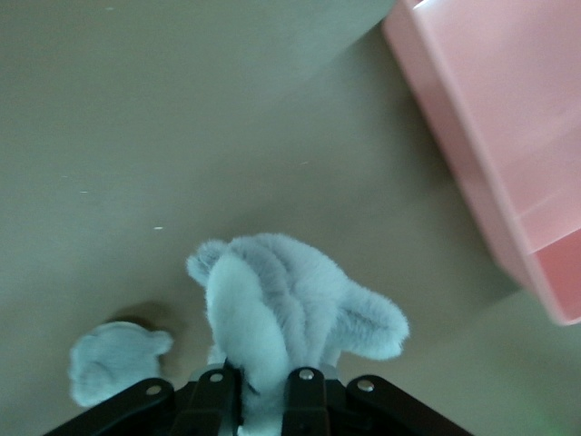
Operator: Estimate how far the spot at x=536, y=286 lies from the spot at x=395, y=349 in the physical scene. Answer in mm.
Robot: approx. 239 mm
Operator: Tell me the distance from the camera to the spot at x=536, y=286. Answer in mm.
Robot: approx. 305 mm
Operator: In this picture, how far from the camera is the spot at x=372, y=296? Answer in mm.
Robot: approx. 143 mm
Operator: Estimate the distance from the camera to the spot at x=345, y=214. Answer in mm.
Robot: approx. 377 mm
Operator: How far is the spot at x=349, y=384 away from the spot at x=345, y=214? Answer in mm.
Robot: approx. 274 mm
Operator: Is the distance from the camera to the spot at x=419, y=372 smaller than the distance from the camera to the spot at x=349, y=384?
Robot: no
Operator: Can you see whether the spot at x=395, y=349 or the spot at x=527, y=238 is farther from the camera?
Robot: the spot at x=527, y=238
